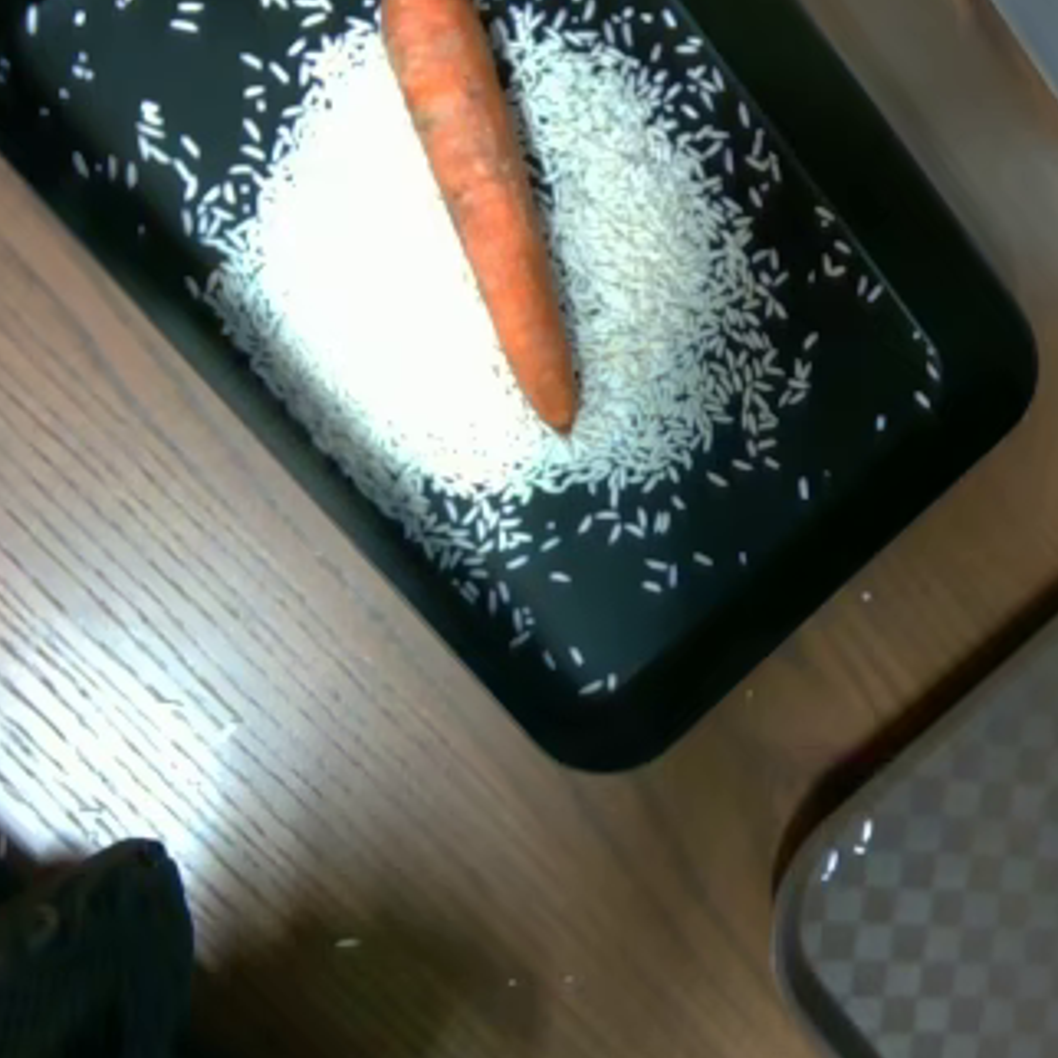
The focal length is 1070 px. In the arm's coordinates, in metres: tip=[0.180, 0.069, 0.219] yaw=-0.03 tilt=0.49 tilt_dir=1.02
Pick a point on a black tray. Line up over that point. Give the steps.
Black tray: at (921, 333)
Spot straight below the gripper: (468, 602)
Error right in the picture: about 0.143 m
Error up in the picture: about 0.084 m
Picture right, in the arm's axes = (cos(yaw), sin(yaw)) = (cos(-0.03), sin(-0.03)) = (1.000, -0.030)
Picture up, in the arm's axes = (-sin(yaw), cos(yaw)) = (0.030, 1.000)
Move = error right * picture right + error up * picture up = 0.143 * (1.000, -0.030) + 0.084 * (0.030, 1.000) = (0.146, 0.080) m
Goal = tip + move = (0.180, 0.069) + (0.146, 0.080) = (0.326, 0.149) m
Length of the move = sqrt(0.146^2 + 0.080^2) = 0.166 m
Lined up already (within 0.02 m)? 0.166 >= 0.02, so no
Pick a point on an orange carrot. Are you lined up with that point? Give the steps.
Orange carrot: at (435, 34)
Spot straight below the gripper: (468, 602)
Error right in the picture: about -0.013 m
Error up in the picture: about 0.153 m
Picture right, in the arm's axes = (cos(yaw), sin(yaw)) = (cos(-0.03), sin(-0.03)) = (1.000, -0.030)
Picture up, in the arm's axes = (-sin(yaw), cos(yaw)) = (0.030, 1.000)
Move = error right * picture right + error up * picture up = -0.013 * (1.000, -0.030) + 0.153 * (0.030, 1.000) = (-0.008, 0.153) m
Goal = tip + move = (0.180, 0.069) + (-0.008, 0.153) = (0.172, 0.222) m
Length of the move = sqrt((-0.008)^2 + 0.153^2) = 0.153 m
Lined up (within 0.02 m)? 0.153 >= 0.02, so no
